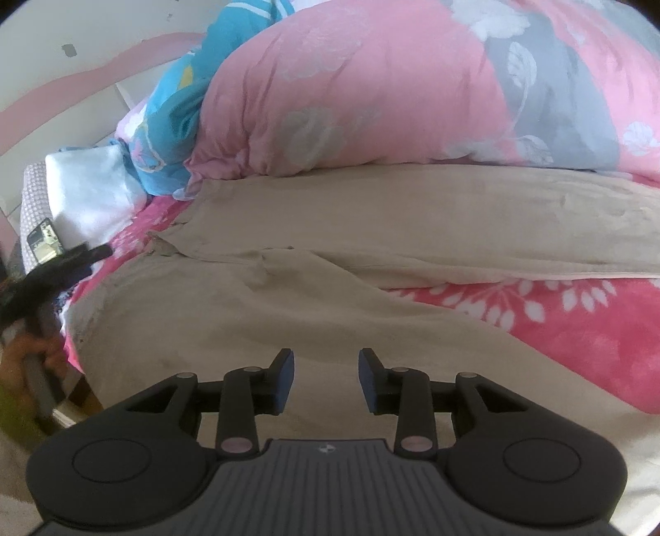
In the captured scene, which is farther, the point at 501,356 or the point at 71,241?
the point at 71,241

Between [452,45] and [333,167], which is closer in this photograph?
[452,45]

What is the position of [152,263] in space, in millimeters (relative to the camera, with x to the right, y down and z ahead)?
(-255, -37, 403)

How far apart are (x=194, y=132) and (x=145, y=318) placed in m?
0.341

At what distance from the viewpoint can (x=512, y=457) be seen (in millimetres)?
50

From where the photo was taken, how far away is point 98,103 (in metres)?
0.827

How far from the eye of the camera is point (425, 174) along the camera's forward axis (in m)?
0.372

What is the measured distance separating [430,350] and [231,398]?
0.159m

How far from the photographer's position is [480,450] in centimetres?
5.5

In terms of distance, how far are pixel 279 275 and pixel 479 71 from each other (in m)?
0.322

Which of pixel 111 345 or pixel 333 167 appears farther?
pixel 333 167

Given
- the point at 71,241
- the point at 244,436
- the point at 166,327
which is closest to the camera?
the point at 244,436

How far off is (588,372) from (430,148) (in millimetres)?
326

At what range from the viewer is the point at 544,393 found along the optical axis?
15.6 centimetres

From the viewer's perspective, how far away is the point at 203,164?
560 mm

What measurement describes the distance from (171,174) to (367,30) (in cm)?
47.0

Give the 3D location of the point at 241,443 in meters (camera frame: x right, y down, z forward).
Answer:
(-0.019, 0.034, 0.060)

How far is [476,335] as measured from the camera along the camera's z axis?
0.663ft

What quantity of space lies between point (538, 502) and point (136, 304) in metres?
0.412

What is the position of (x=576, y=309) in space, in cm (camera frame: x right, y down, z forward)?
(19.3, 1.6, 18.6)

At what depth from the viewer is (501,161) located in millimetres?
338

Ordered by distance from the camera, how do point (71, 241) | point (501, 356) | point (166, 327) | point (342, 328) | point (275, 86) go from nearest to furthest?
point (501, 356)
point (342, 328)
point (166, 327)
point (275, 86)
point (71, 241)

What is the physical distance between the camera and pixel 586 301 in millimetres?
186
